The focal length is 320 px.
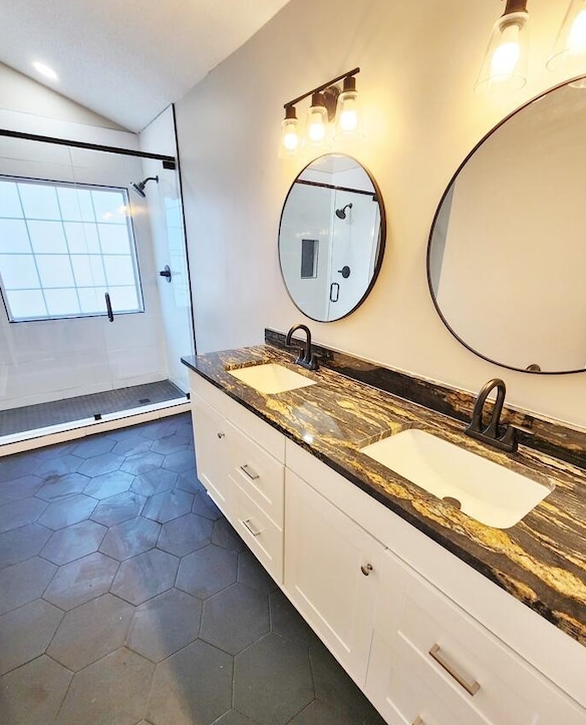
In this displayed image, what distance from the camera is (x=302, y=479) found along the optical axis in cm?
104

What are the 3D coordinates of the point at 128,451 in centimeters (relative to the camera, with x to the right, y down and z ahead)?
(-121, 66, 242)

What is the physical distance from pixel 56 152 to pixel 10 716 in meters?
3.55

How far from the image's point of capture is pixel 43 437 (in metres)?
2.45

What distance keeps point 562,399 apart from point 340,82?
4.60 feet

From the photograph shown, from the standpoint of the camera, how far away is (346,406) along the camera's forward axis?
120 centimetres

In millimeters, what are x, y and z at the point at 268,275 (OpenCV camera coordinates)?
(-142, -515, 1910)

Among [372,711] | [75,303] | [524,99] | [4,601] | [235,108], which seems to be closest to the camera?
[524,99]

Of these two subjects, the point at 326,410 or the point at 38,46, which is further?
the point at 38,46

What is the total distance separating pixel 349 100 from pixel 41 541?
7.97 feet

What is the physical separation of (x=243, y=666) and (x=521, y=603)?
1.08m

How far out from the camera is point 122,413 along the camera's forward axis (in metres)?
2.82

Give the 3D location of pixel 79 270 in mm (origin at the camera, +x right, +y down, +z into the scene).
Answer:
(-2029, -880, 3121)

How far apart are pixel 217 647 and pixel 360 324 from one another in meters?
1.39

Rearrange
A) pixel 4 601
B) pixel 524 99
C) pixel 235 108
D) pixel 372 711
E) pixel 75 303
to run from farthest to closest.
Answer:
1. pixel 75 303
2. pixel 235 108
3. pixel 4 601
4. pixel 372 711
5. pixel 524 99

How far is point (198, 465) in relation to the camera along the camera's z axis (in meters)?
1.91

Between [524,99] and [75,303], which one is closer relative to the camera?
[524,99]

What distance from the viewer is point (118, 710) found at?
1.05m

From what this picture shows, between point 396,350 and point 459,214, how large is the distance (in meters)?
0.52

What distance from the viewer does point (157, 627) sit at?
129 cm

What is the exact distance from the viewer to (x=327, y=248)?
1542 millimetres

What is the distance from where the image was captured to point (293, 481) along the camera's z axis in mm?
1085

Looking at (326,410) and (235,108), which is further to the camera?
(235,108)
